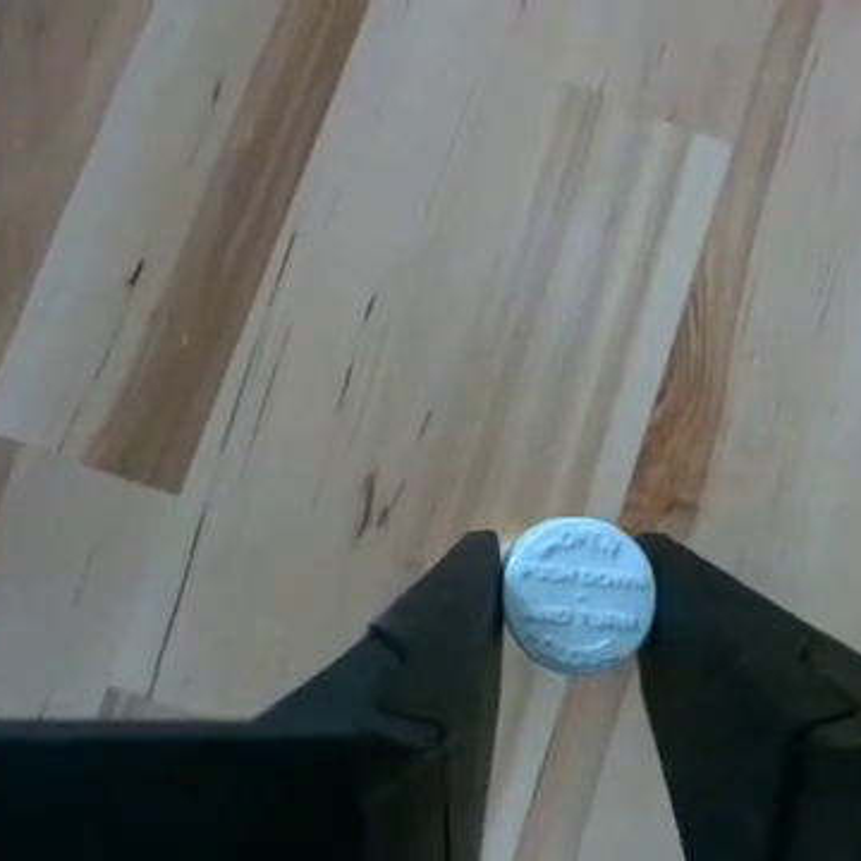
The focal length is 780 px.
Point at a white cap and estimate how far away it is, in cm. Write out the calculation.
Location: (577, 565)
Edges: (578, 517), (578, 675)
Size in pixels = 675 - 517 = 158 px
Actual size ≈ 1.8 cm
Depth = focal length × actual size / size in pixels = 780 × 1.8 / 158 = 8.9 cm
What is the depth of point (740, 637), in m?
0.073
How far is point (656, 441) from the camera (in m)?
0.168
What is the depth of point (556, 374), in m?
0.168
